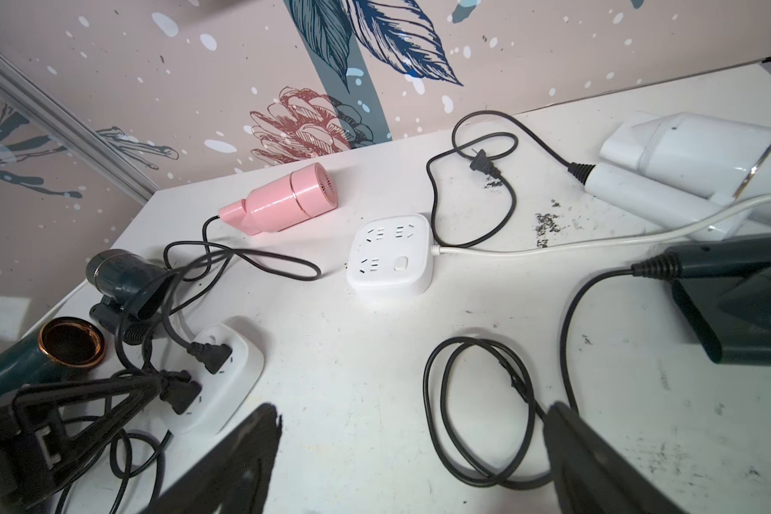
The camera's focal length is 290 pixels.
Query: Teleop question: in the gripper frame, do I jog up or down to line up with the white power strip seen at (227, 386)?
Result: Down.
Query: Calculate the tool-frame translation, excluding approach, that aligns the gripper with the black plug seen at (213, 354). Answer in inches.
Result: 8.5 inches to the left and 5.7 inches down.
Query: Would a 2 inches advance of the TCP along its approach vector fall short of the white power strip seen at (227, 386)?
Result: Yes.
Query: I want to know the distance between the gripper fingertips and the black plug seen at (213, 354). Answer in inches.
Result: 12.2 inches.
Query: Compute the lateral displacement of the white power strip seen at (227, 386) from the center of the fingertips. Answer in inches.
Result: 7.5 inches to the left.
